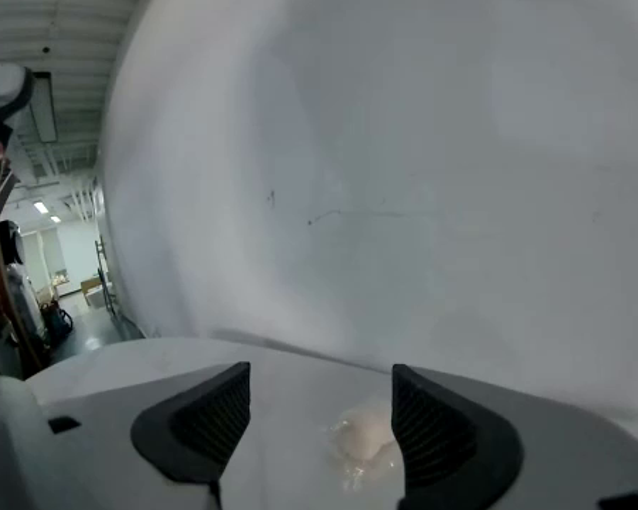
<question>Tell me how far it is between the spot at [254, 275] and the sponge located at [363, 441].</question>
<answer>26.3 centimetres</answer>
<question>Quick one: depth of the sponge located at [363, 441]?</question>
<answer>15.0 centimetres</answer>
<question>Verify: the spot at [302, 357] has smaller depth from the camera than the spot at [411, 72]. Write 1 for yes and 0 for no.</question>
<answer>0</answer>
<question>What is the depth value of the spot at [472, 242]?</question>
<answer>15.0 centimetres</answer>
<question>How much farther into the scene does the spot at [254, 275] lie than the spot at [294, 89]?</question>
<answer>11.9 centimetres</answer>
